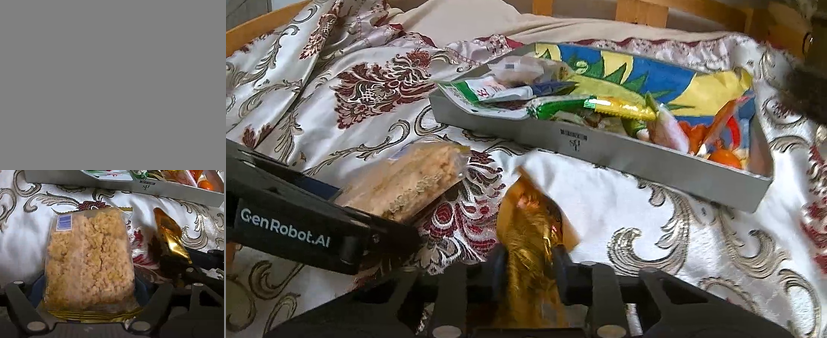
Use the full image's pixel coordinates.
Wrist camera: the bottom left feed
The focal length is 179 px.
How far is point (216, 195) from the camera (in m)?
0.24
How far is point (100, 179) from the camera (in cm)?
20.0
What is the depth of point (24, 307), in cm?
7.1
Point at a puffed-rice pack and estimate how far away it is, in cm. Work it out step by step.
Pixel: (89, 256)
Endpoints: (45, 262), (132, 259)
Size in pixels = √((132 − 45)² + (262 − 259)²) = 87 px
True size ≈ 6.9 cm
Distance from the camera = focal length × true size / size in pixels = 179 × 6.9 / 87 = 14.2 cm
